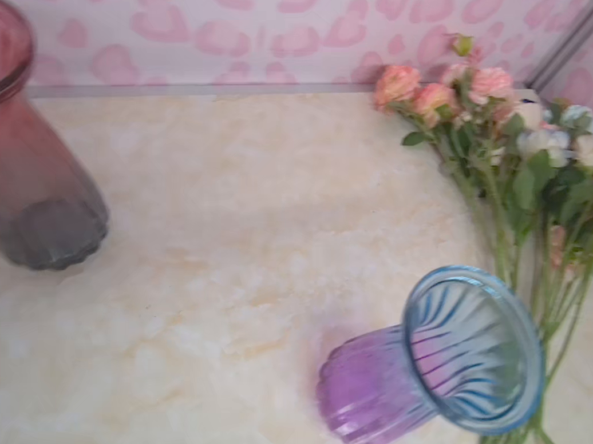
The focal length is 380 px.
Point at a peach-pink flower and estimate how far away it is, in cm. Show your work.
Pixel: (396, 87)
Edges: (375, 86), (418, 86)
Apparent span = 418 - 375 = 43 px
Actual span: about 6.4 cm
Depth = focal length * actual span / apparent span = 380 * 6.4 / 43 = 56.6 cm
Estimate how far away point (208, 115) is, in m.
0.53
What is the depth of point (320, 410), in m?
0.41
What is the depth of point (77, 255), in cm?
39.2
